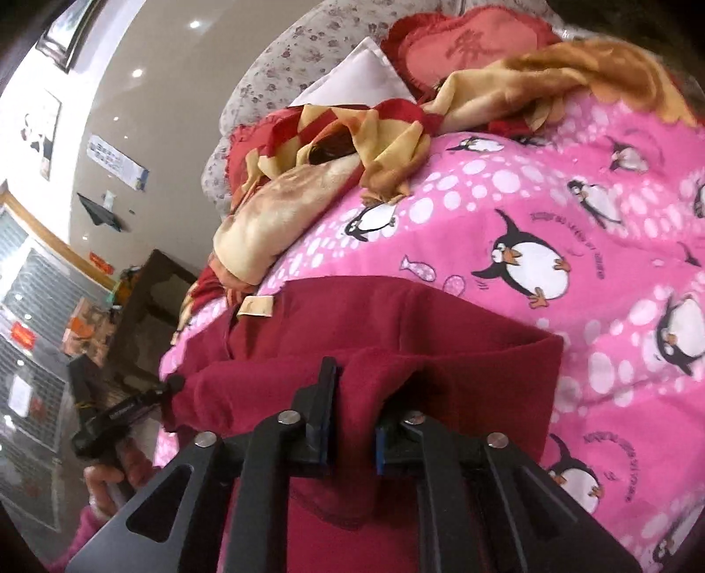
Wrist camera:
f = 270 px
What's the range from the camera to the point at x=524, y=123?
The photo places the point at x=524, y=123 at a depth of 20.4 cm.
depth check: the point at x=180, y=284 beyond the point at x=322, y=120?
Yes
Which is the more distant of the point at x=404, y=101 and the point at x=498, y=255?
From the camera's viewpoint, the farther of the point at x=404, y=101 and the point at x=498, y=255 is the point at x=404, y=101.
